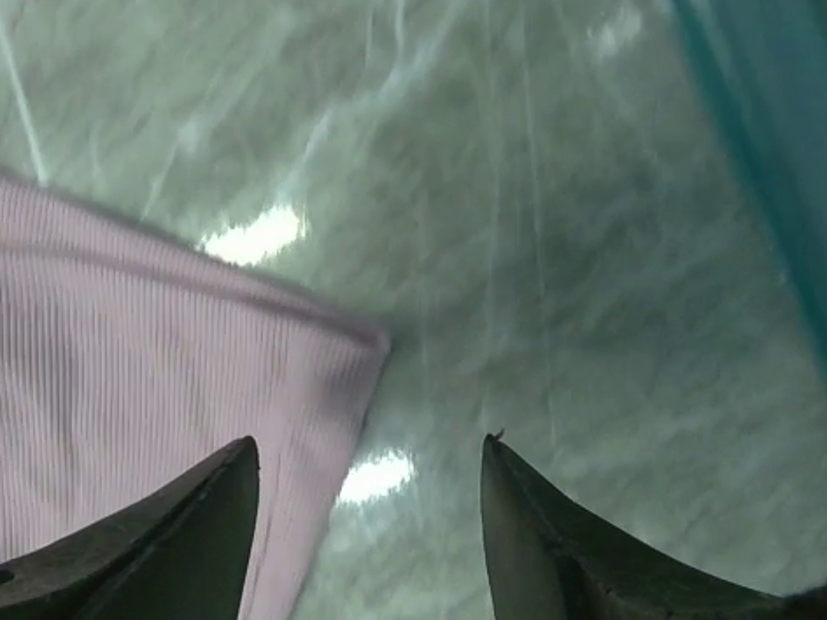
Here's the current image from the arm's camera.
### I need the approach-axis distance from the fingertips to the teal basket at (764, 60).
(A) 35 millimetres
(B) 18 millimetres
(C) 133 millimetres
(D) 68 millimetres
(D) 68 millimetres

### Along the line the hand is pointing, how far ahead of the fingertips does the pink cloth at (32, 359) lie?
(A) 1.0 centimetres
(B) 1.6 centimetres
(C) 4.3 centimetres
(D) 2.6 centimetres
(C) 4.3 centimetres

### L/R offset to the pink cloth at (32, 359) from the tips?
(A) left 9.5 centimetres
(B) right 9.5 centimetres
(A) left 9.5 centimetres

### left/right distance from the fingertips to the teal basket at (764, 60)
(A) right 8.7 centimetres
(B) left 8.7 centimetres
(A) right 8.7 centimetres

